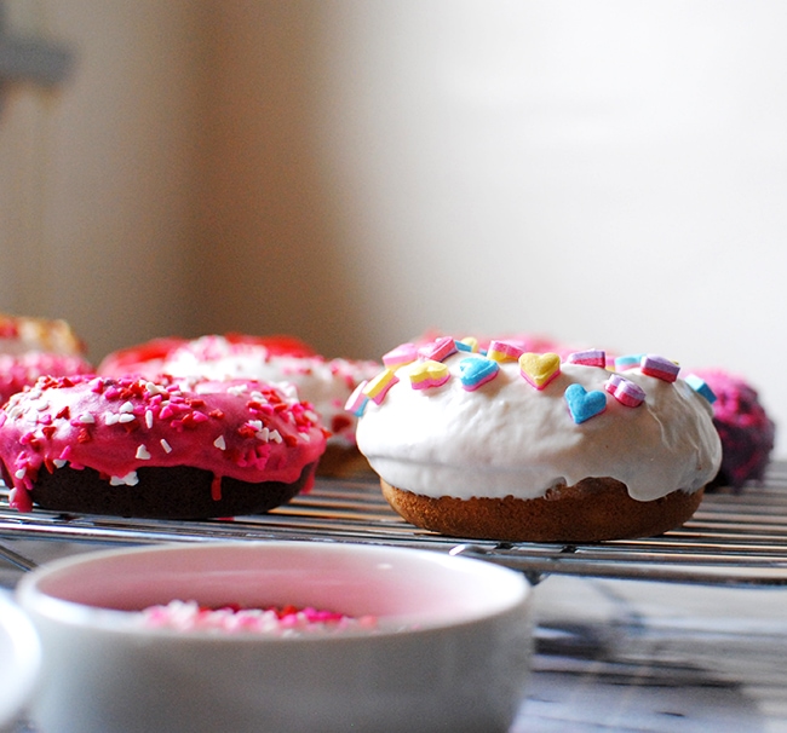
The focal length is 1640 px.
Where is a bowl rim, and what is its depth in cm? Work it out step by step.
Position in the image: (136, 627)
Edge pixels: (16, 598), (528, 590)
Apparent size = sqrt((528 - 16)**2 + (598 - 590)**2) = 512 px
Actual size ~ 9.0 cm
Distance = focal length * actual size / apparent size = 1640 * 9.0 / 512 = 28.8 cm
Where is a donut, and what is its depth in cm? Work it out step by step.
Position in the image: (535, 442)
Edge pixels: (361, 427), (721, 456)
Apparent size = sqrt((721 - 361)**2 + (456 - 427)**2) = 361 px
Actual size ~ 8.9 cm
Distance = focal length * actual size / apparent size = 1640 * 8.9 / 361 = 40.4 cm
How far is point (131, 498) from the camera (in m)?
0.420
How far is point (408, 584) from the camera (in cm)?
31.5
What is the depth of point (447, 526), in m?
0.412
